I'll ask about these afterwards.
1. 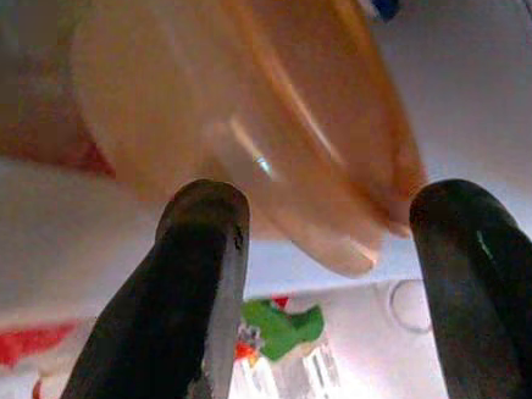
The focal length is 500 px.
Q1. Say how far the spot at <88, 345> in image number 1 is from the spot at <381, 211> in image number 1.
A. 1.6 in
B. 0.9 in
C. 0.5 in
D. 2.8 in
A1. D

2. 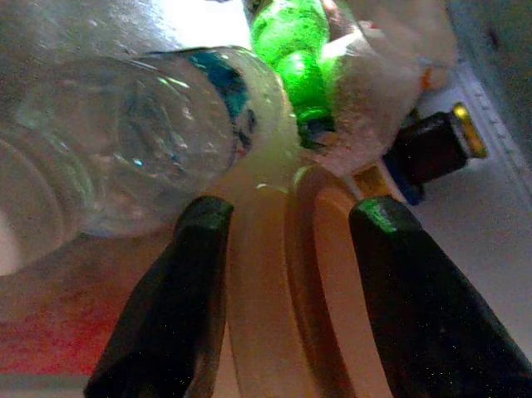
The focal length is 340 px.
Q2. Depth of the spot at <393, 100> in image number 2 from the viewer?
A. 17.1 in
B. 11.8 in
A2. B

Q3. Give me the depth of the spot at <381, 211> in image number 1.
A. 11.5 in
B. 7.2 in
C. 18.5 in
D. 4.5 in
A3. D

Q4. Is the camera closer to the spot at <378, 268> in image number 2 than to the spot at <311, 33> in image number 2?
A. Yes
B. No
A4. A

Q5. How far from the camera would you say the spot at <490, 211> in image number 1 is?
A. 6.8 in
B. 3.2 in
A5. B

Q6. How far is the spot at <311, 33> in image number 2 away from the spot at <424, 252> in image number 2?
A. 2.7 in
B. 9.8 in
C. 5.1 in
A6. B

